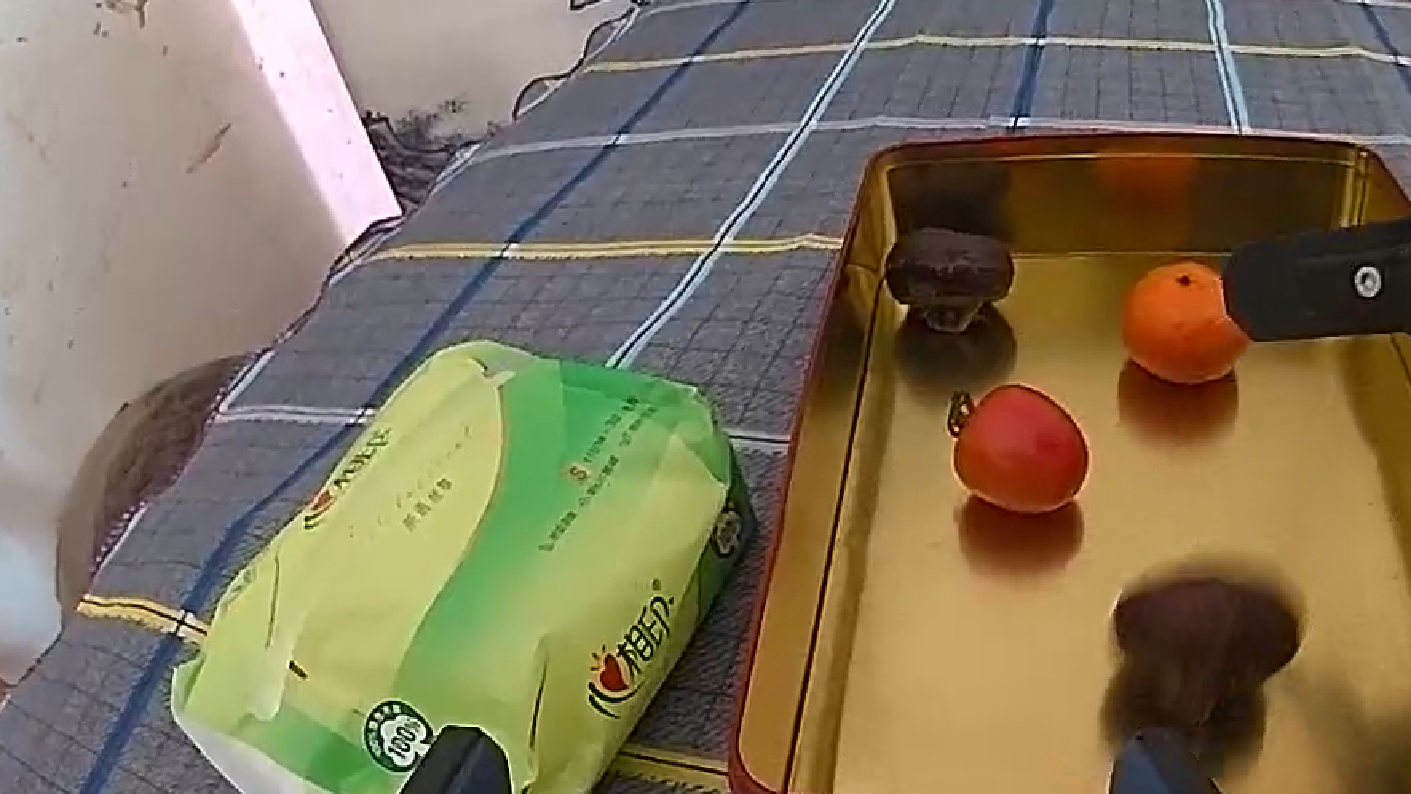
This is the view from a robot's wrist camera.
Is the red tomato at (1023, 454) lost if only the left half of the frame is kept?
yes
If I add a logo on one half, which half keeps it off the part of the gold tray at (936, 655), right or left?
left
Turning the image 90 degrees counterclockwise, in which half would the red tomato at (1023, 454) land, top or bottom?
top
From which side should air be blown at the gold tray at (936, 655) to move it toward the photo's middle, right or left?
right
